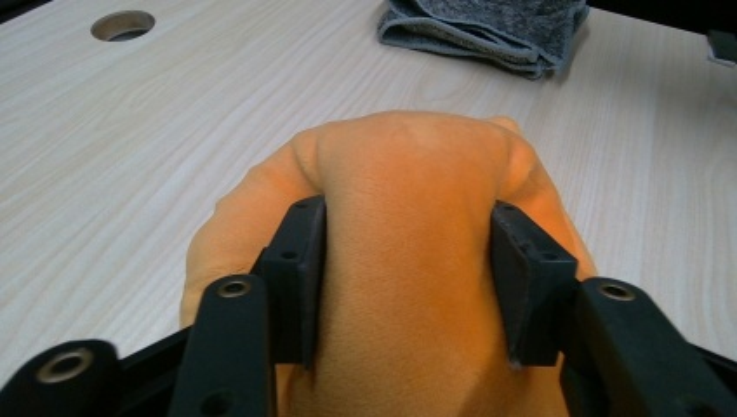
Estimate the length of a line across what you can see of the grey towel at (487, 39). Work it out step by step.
Actual size: about 15.1 cm
Opposite edges: (379, 39), (572, 39)
Size in the image = 572 - 379 = 193 px
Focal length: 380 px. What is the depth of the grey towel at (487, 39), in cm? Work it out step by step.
Depth = focal length * actual size / size in the image = 380 * 15.1 / 193 = 29.7 cm
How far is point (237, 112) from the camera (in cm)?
25.6
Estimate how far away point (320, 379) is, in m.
0.079
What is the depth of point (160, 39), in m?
0.305
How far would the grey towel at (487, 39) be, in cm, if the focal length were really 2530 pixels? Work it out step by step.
Depth = focal length * actual size / size in the image = 2530 * 15.1 / 193 = 197.9 cm
